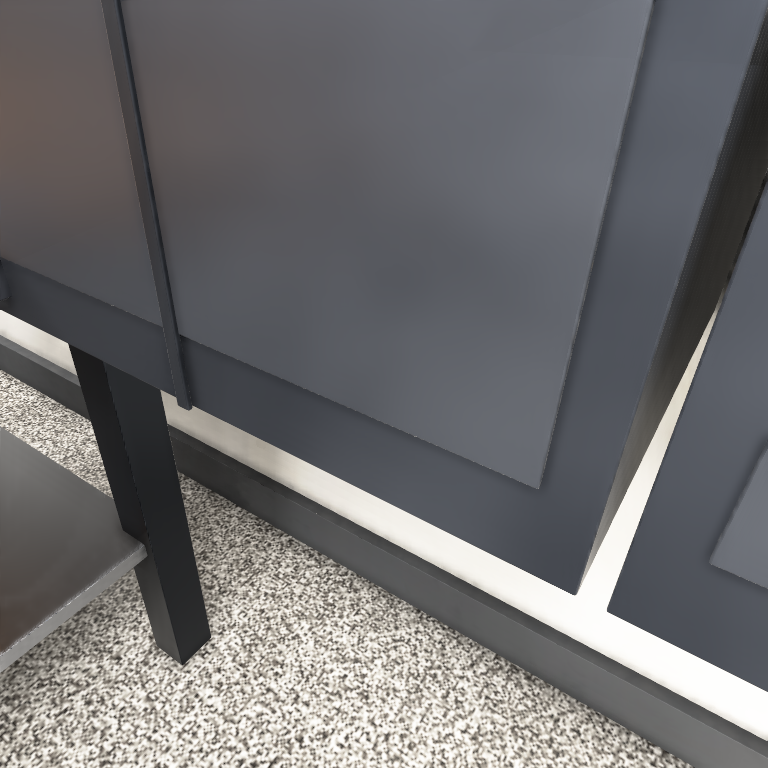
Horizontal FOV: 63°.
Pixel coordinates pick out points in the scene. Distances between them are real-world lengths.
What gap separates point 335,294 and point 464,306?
0.095 metres

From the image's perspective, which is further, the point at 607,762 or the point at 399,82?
the point at 607,762

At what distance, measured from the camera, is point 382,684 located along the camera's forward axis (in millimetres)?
1252

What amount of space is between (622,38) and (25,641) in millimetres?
1067

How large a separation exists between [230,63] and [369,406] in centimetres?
23.3

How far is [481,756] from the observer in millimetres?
1144

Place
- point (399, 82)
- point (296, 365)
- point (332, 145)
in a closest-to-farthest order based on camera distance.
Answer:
1. point (399, 82)
2. point (332, 145)
3. point (296, 365)

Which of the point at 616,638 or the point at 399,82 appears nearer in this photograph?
the point at 399,82

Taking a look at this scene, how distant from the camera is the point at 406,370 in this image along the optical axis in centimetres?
40.7

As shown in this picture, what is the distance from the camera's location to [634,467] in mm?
484

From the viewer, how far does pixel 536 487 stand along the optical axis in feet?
1.283

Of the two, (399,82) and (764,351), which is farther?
(399,82)

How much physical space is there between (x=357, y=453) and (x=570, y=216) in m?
0.250

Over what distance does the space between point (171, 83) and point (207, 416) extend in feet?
4.083

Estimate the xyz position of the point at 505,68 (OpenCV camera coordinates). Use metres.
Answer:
(0.056, -0.145, 0.286)

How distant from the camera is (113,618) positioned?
4.446 ft

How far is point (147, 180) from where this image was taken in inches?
18.07

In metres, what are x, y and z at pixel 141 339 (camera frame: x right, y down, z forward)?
(-0.226, -0.041, 0.581)

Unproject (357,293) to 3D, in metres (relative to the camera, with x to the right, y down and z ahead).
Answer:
(-0.017, -0.058, 0.400)

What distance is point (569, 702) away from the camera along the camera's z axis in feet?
4.047

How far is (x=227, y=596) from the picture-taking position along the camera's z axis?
1.411 m

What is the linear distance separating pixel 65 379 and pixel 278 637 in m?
1.070

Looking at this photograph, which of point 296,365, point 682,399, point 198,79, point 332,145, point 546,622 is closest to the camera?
point 332,145
